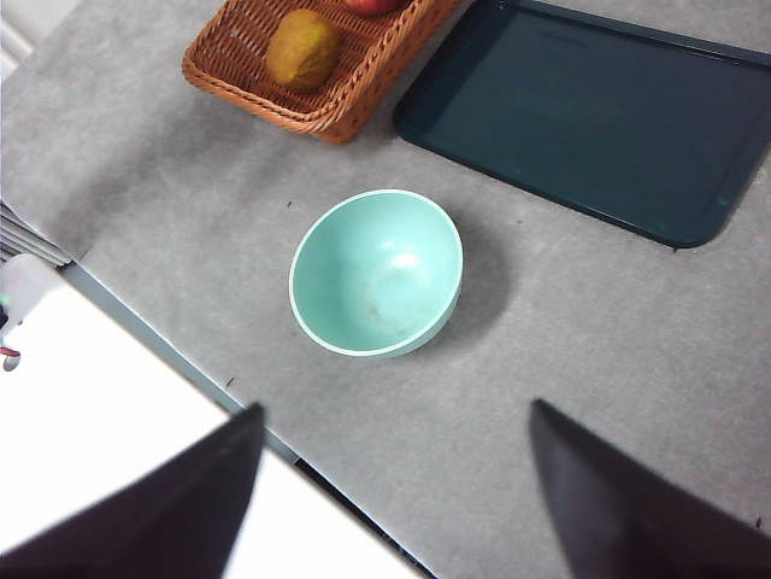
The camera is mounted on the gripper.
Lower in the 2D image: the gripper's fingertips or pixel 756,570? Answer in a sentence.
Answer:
In the 2D image, pixel 756,570 appears lower than the gripper's fingertips.
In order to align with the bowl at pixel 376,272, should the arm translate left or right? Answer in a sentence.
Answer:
Horizontally, the bowl at pixel 376,272 is offset from the gripper to the left.
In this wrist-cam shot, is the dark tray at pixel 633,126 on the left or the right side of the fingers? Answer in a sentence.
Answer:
The lateral correction needed for the dark tray at pixel 633,126 is to the right.
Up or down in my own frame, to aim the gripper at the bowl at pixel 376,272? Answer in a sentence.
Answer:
In the gripper frame, the vertical direction toward the bowl at pixel 376,272 is down.
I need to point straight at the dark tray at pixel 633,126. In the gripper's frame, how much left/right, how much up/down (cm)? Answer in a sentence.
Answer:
The alignment correction needed for the dark tray at pixel 633,126 in the gripper's own frame is 17.3 cm to the right and 3.8 cm up.
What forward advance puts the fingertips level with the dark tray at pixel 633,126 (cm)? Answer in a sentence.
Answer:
The axial distance from the jaws to the dark tray at pixel 633,126 is 30.9 cm.
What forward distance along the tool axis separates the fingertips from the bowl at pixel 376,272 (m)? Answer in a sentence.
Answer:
Along where the gripper points, the separation between its tips and the bowl at pixel 376,272 is 0.289 m.
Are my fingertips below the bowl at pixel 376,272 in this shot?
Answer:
Yes.
